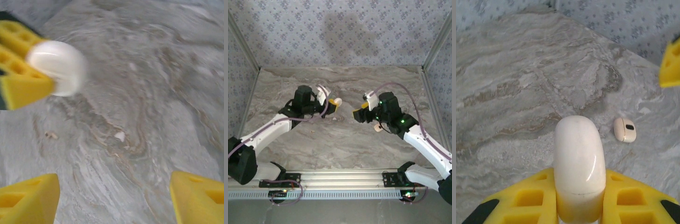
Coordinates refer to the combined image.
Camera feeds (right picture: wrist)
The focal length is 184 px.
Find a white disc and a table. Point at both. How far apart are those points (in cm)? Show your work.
White disc: at (578, 154), depth ≈ 6.7 cm
Table: at (495, 93), depth ≈ 37.6 cm
Offset across the image ≈ 17.2 cm
Depth offset = 37.6 − 6.7 = 30.9 cm
Distance = √(offset across the image² + depth offset²) = √(17.2² + 30.9²) = 35.4 cm
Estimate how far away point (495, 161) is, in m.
0.295
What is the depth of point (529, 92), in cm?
39.8
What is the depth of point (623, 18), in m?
0.626
